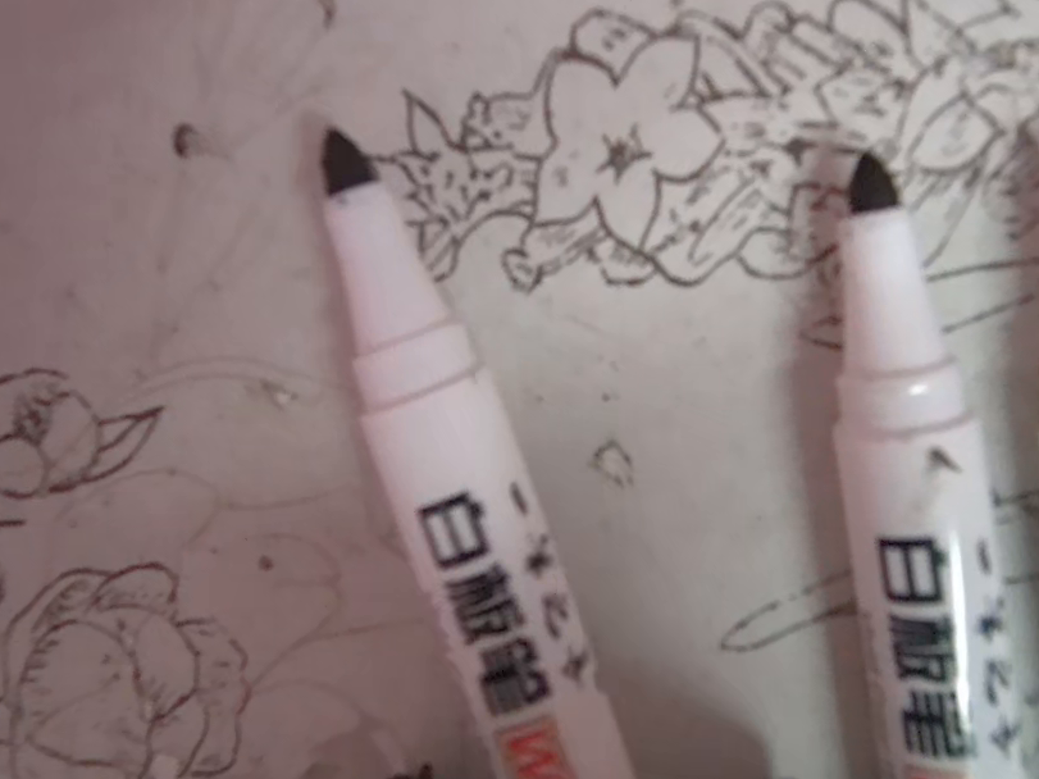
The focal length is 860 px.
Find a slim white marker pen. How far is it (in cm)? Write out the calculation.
Location: (429, 409)
Opposite edges: (453, 658), (578, 613)
Apparent size = √((578 − 453)² + (658 − 613)²) = 133 px
True size ≈ 1.4 cm
Distance = focal length × true size / apparent size = 860 × 1.4 / 133 = 9.1 cm
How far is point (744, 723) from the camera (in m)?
0.10
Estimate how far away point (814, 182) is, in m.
0.09
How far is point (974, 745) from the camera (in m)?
0.08
